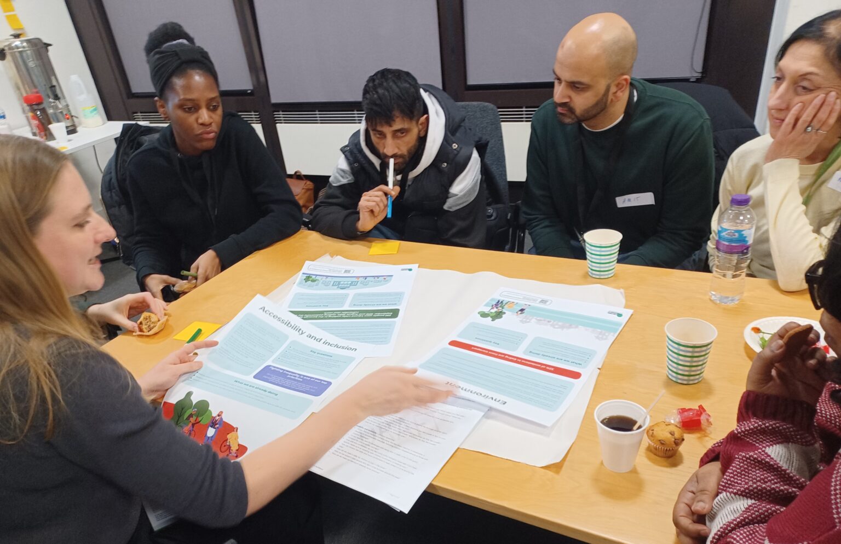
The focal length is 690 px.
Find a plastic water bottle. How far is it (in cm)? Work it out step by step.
Pixel: (732, 250)
Endpoints: (724, 304), (742, 194)
Size in pixels = √((742 - 724)² + (304 - 194)²) = 111 px
True size ≈ 22.2 cm
Distance = focal length · true size / size in pixels = 690 · 22.2 / 111 = 138.0 cm
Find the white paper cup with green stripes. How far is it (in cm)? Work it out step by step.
Pixel: (688, 349)
Endpoints: (682, 382), (693, 317)
Size in pixels = √((693 - 682)² + (382 - 317)²) = 66 px
True size ≈ 11.3 cm
Distance = focal length · true size / size in pixels = 690 · 11.3 / 66 = 118.1 cm
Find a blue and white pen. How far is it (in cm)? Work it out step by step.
Pixel: (390, 184)
Endpoints: (389, 217), (392, 159)
Size in pixels = √((392 - 389)² + (217 - 159)²) = 58 px
True size ≈ 16.1 cm
Distance = focal length · true size / size in pixels = 690 · 16.1 / 58 = 191.5 cm
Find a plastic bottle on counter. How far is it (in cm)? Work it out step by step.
Pixel: (85, 103)
Endpoints: (72, 75), (95, 126)
Size in pixels = √((95 - 72)² + (126 - 75)²) = 56 px
True size ≈ 27.6 cm
Distance = focal length · true size / size in pixels = 690 · 27.6 / 56 = 340.1 cm
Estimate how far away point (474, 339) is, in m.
1.32
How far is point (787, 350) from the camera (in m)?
1.03
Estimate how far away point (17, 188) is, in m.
0.99
